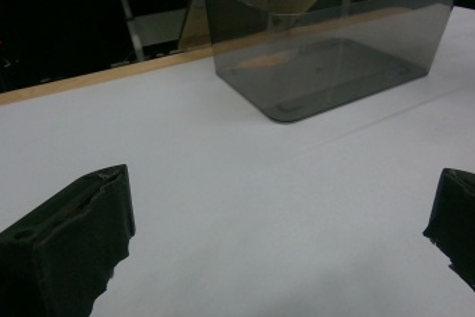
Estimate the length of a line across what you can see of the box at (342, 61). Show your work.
Real size ≈ 25.2 cm
Edge pixels: (214, 61), (431, 61)
Size in the image = 431 - 214 = 217 px
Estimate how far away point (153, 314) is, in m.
0.160
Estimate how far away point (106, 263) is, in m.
0.075
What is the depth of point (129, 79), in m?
0.387
